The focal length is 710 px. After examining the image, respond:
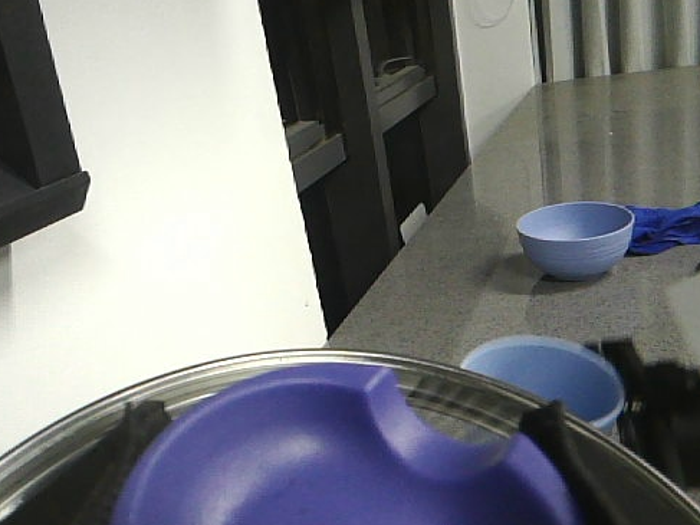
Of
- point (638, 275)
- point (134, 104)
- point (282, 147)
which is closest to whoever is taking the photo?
point (134, 104)

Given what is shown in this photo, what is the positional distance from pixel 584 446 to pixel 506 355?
34.2cm

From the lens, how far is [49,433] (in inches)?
7.10

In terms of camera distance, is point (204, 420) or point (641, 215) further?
point (641, 215)

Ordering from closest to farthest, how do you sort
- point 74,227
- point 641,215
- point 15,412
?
point 15,412 → point 74,227 → point 641,215

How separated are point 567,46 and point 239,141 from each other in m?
2.02

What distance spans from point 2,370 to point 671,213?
2.939 feet

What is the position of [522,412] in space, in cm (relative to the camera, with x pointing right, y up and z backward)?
(4.5, -3.9, -18.8)

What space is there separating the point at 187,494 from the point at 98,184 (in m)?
0.47

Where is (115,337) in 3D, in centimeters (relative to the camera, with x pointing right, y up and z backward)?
(-17.9, -5.7, -54.4)

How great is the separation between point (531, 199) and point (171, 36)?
0.85 metres

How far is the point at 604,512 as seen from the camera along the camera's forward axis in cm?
8.8

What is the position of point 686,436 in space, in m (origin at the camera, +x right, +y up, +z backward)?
(0.167, -0.087, -0.358)

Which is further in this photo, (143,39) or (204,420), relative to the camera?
(143,39)

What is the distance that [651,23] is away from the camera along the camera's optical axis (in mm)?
2318

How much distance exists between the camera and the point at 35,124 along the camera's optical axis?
387 millimetres

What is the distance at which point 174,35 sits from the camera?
0.60 metres

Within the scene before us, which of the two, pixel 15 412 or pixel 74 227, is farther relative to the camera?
pixel 74 227

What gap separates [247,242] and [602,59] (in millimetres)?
2043

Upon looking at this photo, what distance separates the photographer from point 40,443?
0.579 feet

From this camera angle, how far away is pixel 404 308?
933mm

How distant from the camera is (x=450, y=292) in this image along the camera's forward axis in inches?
37.69

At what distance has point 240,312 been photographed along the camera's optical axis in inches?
27.87
